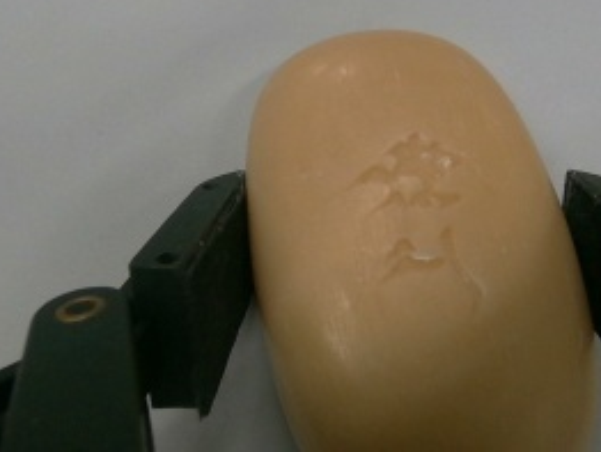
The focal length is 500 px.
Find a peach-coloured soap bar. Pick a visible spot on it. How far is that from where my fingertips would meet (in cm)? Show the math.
Where the fingertips would meet: at (398, 210), depth ~ 11.4 cm
Peach-coloured soap bar: at (420, 246), depth ~ 7.6 cm
Ahead = object depth - fingertip depth = 7.6 - 11.4 = -3.8 cm
Right of the fingertips ~ 0.0 cm
Down from the fingertips ~ 0.3 cm
Distance = sqrt(ahead**2 + right**2 + down**2) = sqrt((-3.8)**2 + 0.0**2 + 0.3**2) = 3.8 cm
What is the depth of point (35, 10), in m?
0.13
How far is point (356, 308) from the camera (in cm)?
7.2
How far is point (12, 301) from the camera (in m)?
0.10
